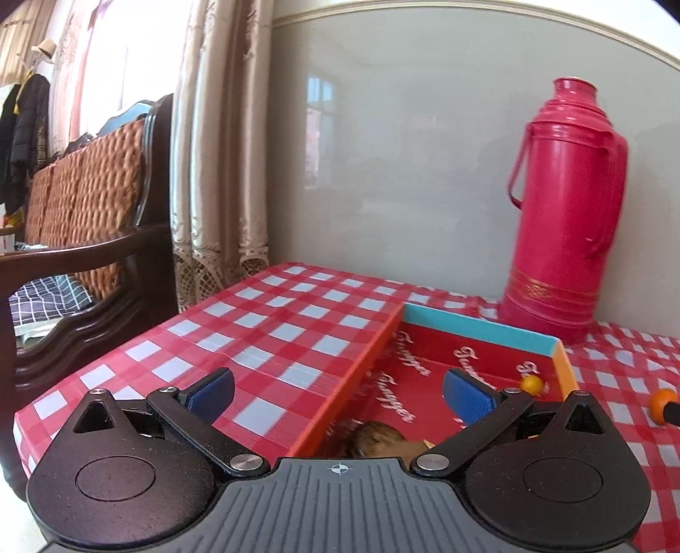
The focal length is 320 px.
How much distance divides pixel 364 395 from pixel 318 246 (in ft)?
1.40

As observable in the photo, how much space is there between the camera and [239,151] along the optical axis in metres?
0.55

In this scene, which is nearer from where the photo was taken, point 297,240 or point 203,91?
point 203,91

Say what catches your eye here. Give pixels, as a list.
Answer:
- small orange fruit [532,385]

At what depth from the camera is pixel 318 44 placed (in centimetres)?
48.8

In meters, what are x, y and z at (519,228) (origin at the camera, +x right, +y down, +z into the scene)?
(0.250, -0.090, 0.384)

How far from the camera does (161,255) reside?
624 mm

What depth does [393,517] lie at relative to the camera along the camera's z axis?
4.5 centimetres

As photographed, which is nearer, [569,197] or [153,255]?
[569,197]

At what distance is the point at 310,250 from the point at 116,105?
1.17 m

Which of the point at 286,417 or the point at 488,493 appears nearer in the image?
the point at 488,493

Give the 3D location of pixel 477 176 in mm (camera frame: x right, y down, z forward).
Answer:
(229, -192, 462)

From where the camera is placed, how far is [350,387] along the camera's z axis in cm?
20.1

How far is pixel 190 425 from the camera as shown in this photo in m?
0.07

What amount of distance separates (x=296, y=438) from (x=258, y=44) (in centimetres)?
63.9

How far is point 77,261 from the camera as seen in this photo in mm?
430

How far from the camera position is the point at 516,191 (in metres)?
0.42

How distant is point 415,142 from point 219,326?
1.391 feet
